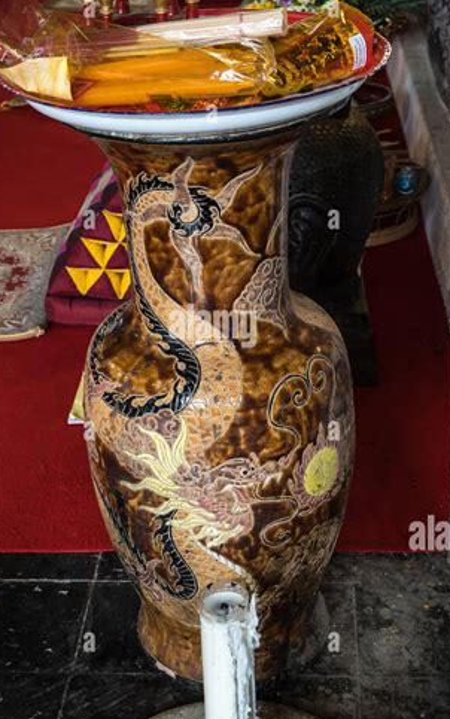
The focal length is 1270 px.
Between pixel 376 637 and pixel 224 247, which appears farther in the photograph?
pixel 376 637

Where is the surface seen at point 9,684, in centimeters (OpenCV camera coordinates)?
(-35, 53, 205)

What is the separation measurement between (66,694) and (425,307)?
5.46 feet

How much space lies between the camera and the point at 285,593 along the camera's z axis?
191cm

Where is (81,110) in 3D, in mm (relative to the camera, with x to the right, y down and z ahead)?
(-170, -294, 1498)

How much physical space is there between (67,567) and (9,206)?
6.63 feet

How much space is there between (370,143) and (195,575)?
136 centimetres

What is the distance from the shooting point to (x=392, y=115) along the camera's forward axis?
4.78 meters

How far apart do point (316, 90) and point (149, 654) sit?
1008mm

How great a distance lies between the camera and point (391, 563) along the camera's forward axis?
2310 millimetres

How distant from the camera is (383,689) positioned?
200cm

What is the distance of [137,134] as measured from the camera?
4.95 ft

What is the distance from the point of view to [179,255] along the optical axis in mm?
1679

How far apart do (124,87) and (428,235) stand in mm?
2341

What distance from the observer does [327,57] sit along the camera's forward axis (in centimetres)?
160

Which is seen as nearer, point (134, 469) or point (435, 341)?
point (134, 469)

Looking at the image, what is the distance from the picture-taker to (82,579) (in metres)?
2.30

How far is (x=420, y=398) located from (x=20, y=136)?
7.94 ft

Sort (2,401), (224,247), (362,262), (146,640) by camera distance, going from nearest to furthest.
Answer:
(224,247), (146,640), (2,401), (362,262)

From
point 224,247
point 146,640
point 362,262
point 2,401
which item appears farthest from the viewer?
point 362,262

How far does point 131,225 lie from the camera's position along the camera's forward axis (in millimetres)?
1720

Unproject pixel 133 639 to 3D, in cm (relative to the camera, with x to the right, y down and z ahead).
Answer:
(-15, 47, 213)

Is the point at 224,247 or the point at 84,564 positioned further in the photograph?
the point at 84,564
